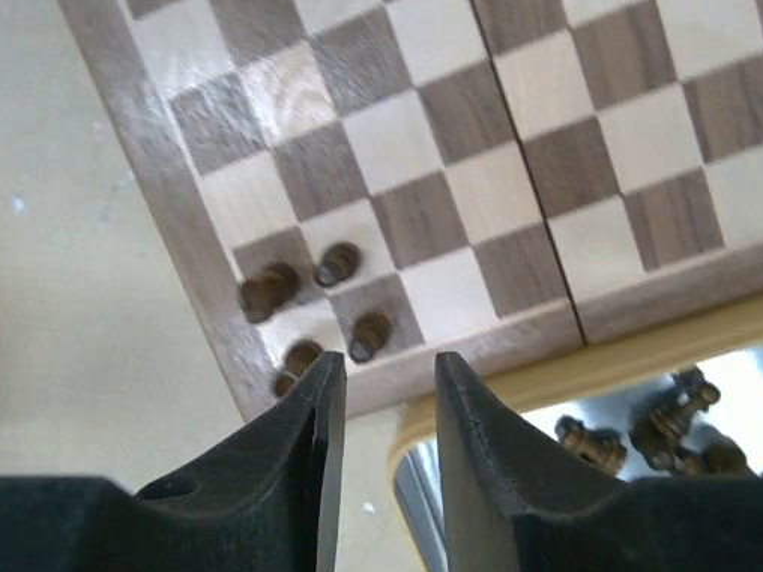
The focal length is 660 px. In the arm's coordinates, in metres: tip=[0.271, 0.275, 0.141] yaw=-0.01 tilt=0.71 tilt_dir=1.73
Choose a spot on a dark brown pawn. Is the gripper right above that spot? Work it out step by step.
Dark brown pawn: pixel (343, 258)
Spot straight below the gripper: (432, 283)
Offset right in the image ≈ -0.033 m
Offset up in the image ≈ 0.011 m
Image right, in the arm's axes = (cos(yaw), sin(yaw)) = (cos(-0.01), sin(-0.01)) = (1.000, -0.010)
Image up, in the arm's axes = (-sin(yaw), cos(yaw)) = (0.010, 1.000)
Move = offset right · image right + offset up · image up = -0.033 · (1.000, -0.010) + 0.011 · (0.010, 1.000) = (-0.033, 0.011) m
Goal = tip + move = (0.271, 0.275) + (-0.033, 0.011) = (0.238, 0.286) m
Distance to move = √((-0.033)² + 0.011²) = 0.035 m
Lined up (within 0.02 m)? 0.035 ≥ 0.02, so no
